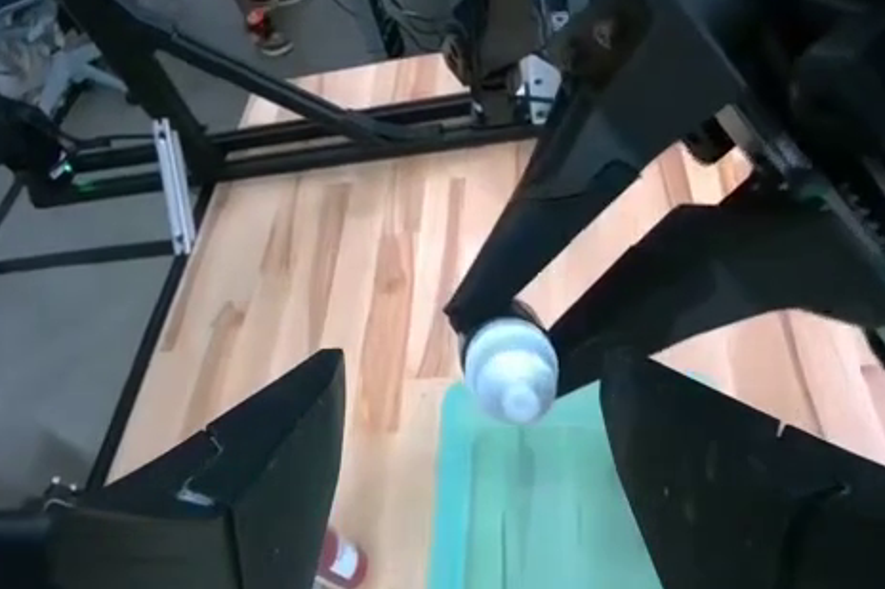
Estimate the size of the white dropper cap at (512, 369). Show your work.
Physical size ≈ 2.0 cm
Opposite edges: (512, 315), (512, 422)
Apparent size = 422 − 315 = 107 px
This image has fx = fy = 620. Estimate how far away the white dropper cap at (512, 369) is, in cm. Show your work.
Depth = focal length × physical size ÷ apparent size = 620 × 2.0 ÷ 107 = 11.6 cm
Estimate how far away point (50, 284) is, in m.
2.07
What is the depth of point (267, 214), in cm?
71.9
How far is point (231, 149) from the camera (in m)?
0.79
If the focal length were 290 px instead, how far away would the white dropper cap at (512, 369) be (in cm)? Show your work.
Depth = focal length × physical size ÷ apparent size = 290 × 2.0 ÷ 107 = 5.4 cm
